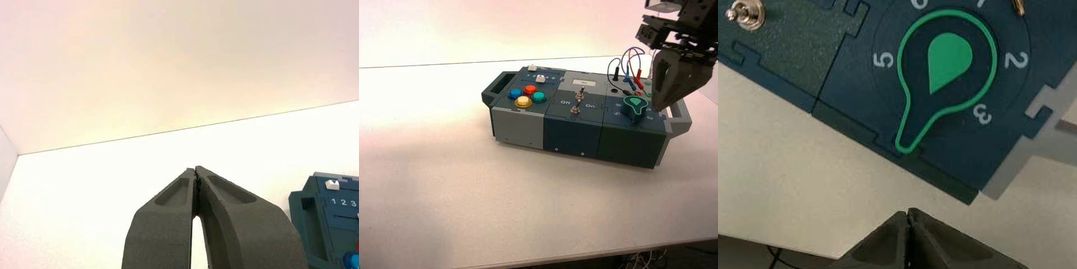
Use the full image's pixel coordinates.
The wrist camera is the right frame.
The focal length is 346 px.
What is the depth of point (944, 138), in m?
0.176
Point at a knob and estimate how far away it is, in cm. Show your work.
Position in the image: (941, 64)
Opposite edges: (898, 80), (993, 82)
Apparent size = sqrt((993 - 898)^2 + (82 - 80)^2) = 95 px
Physical size: about 4.0 cm
Depth = focal length * physical size / apparent size = 346 * 4.0 / 95 = 14.6 cm
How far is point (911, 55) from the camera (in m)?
0.148
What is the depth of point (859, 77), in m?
0.175
